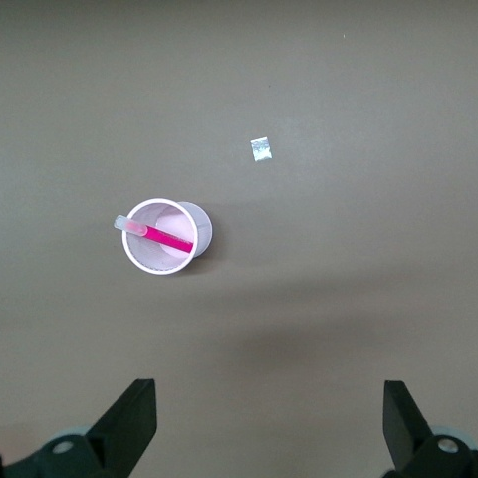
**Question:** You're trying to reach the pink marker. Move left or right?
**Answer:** left

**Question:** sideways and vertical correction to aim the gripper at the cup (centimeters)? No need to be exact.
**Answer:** 16 cm to the left, 1 cm up

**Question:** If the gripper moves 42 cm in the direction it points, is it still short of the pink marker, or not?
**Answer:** no

